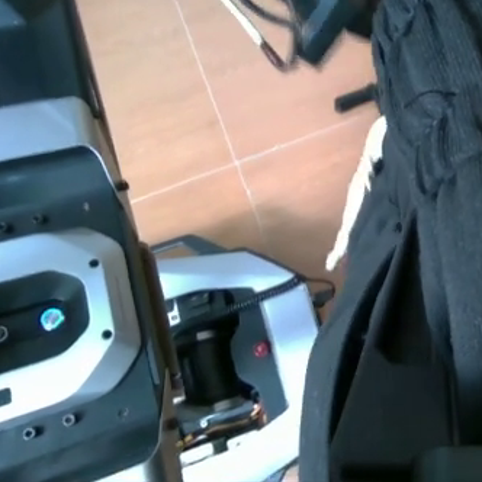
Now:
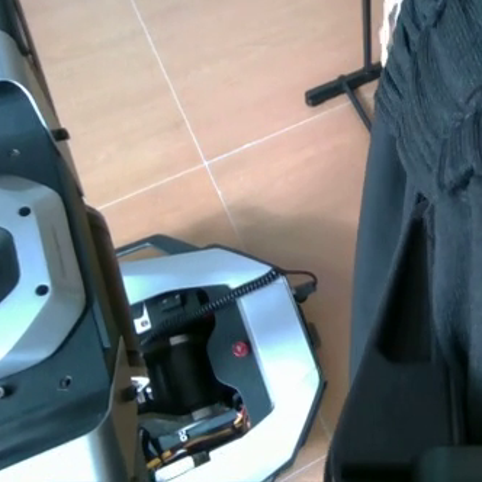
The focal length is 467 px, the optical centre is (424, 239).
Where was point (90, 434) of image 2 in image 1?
[144, 464]
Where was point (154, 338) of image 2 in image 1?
[183, 333]
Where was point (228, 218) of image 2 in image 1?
[255, 217]
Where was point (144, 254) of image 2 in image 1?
[177, 253]
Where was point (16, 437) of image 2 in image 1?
[84, 457]
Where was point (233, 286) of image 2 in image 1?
[257, 290]
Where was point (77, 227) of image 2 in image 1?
[133, 270]
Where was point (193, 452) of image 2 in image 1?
[213, 438]
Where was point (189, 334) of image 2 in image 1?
[214, 330]
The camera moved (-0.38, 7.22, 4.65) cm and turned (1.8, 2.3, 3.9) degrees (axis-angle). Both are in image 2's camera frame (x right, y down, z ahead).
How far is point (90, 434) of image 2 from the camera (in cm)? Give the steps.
Same point in image 1: (144, 464)
Lens distortion: too large to triangulate
Depth ≈ 28.5 cm
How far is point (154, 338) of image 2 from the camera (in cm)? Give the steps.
Same point in image 1: (183, 333)
Lens distortion: small
Without the rotation = (183, 333) rotated by (-1.8, -2.3, -3.9) degrees = (165, 368)
Disparity in y = 368 − 338 = 30 px
Pixels from centre = 368 − 239 = 129 px
Depth = (focal length × move down − pixels from centre × move ahead) ÷ disparity = (467 × 7.22 − 129 × 4.65) ÷ 30 = (3371.74 − 599.85) ÷ 30 = 2771.89 ÷ 30 = 92.4 cm
